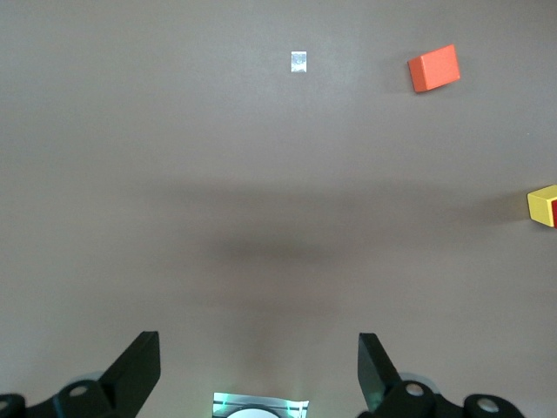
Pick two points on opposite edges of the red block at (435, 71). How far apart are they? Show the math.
Physical size ≈ 4.9 cm
Edges: (429, 52), (440, 85)
Size in the image = √((440 − 429)² + (85 − 52)²) = 35 px
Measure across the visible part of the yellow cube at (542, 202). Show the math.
Physical size ≈ 5.5 cm
Edges: (542, 189), (542, 222)
Size in the image = 222 − 189 = 33 px
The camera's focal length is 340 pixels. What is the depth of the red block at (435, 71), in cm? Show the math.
Distance = focal length × physical size / size in the image = 340 × 4.9 / 35 = 47.6 cm
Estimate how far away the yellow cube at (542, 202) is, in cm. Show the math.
Distance = focal length × physical size / size in the image = 340 × 5.5 / 33 = 56.7 cm
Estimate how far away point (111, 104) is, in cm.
53.7
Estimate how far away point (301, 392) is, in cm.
68.1
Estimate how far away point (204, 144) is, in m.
0.55
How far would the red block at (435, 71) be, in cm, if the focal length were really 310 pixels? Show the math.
Distance = focal length × physical size / size in the image = 310 × 4.9 / 35 = 43.4 cm
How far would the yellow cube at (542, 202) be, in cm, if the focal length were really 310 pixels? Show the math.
Distance = focal length × physical size / size in the image = 310 × 5.5 / 33 = 51.7 cm
